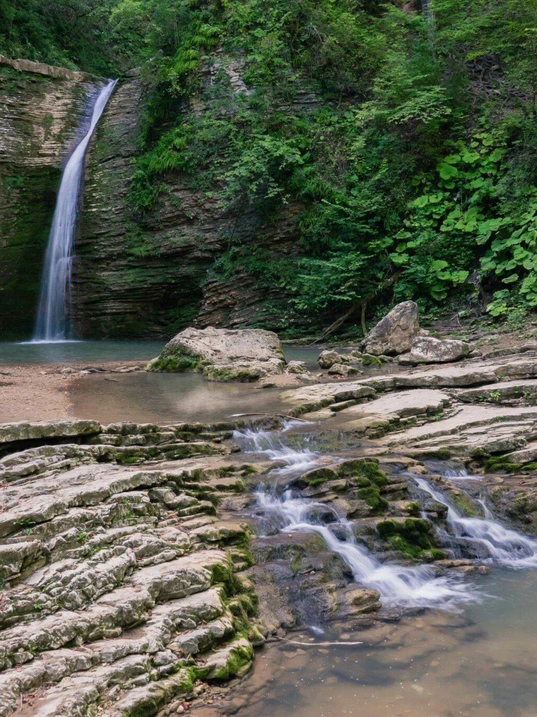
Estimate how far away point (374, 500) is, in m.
5.648
